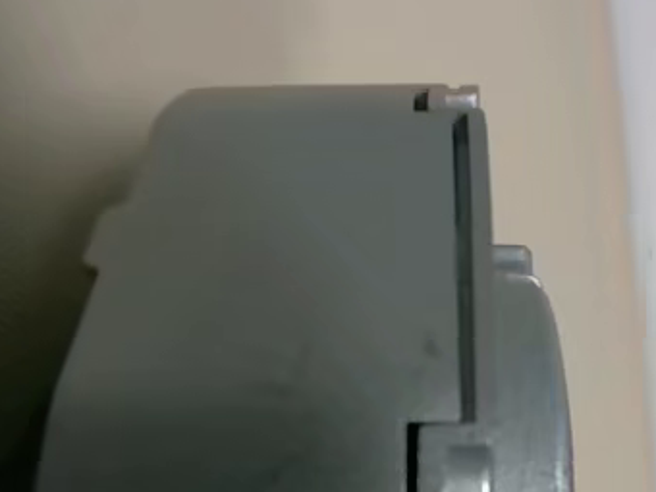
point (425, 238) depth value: 3 inches
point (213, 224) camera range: 3 inches
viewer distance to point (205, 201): 3 inches
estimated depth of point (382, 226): 3 inches
